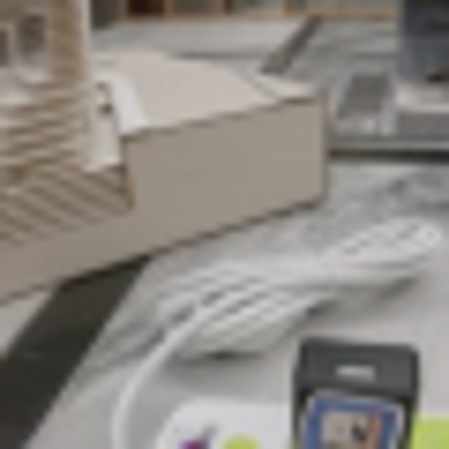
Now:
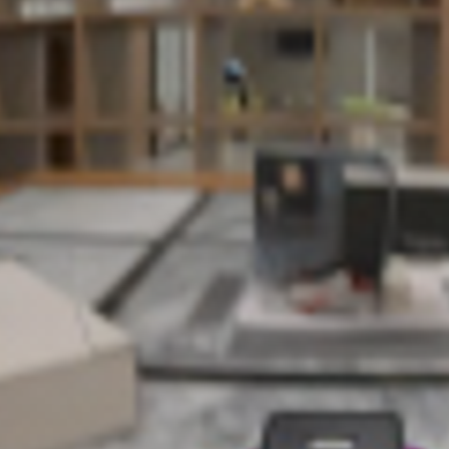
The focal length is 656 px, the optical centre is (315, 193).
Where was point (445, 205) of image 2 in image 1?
out of view
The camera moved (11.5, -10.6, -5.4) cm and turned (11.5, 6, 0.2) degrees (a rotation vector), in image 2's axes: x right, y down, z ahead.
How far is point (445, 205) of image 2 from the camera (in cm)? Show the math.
Same point in image 1: out of view, so can't triangulate
Depth: about 79.2 cm
